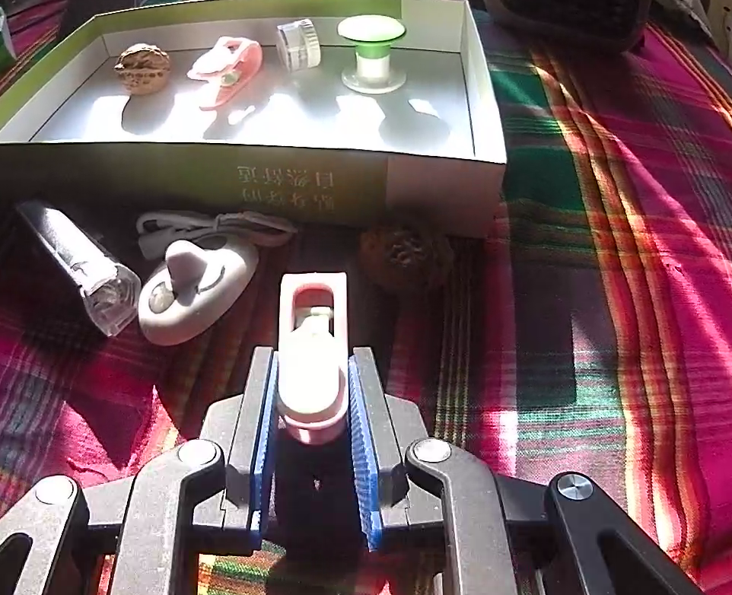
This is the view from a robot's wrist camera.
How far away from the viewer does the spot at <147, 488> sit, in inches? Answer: Roughly 2.6 inches.
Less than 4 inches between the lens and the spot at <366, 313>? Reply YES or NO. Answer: NO
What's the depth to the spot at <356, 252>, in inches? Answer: Roughly 6.4 inches.
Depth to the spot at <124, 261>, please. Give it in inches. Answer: 6.3 inches from the camera.
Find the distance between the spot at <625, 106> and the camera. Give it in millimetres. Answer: Around 223 millimetres.
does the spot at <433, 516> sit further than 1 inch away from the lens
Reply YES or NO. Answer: YES
